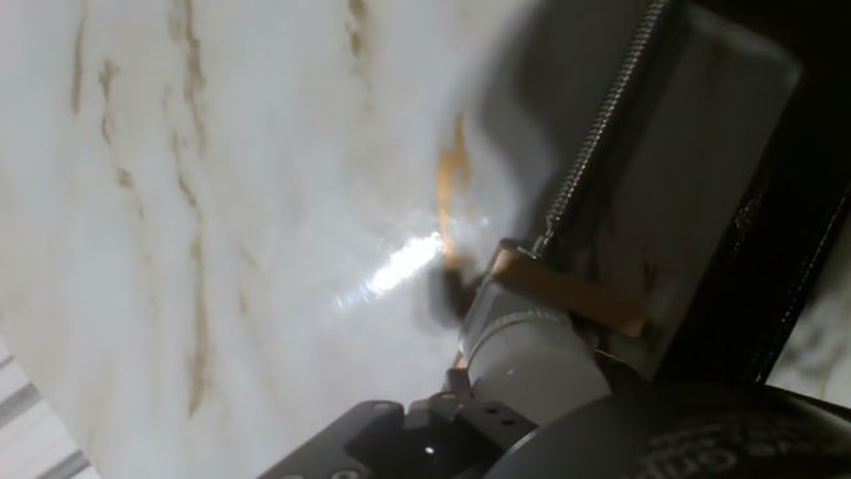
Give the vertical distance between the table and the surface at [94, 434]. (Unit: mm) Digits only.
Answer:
0
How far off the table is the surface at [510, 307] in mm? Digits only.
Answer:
51
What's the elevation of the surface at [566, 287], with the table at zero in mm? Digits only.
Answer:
21
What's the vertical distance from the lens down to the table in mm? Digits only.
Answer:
310
